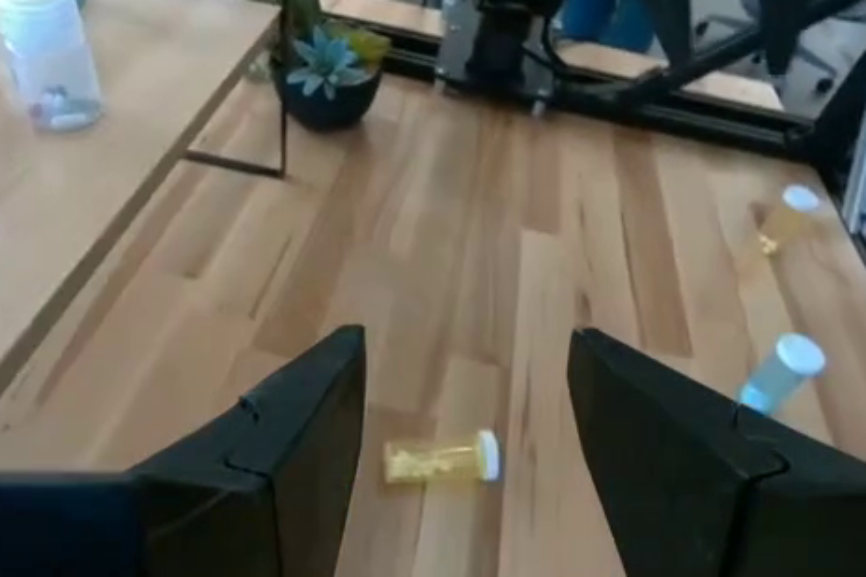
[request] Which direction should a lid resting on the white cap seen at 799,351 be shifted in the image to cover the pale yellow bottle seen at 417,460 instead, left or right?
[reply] Left.
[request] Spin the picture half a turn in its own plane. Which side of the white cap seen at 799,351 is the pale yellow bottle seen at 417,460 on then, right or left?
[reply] Right.
